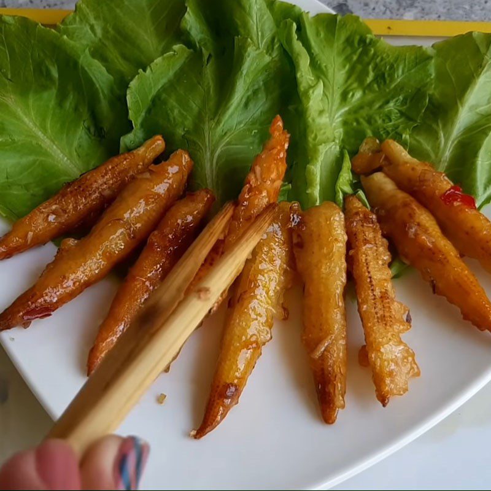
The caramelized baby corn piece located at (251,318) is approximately 18 mm in width.
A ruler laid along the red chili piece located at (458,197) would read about 14 mm.
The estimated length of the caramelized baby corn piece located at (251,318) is 98 mm.
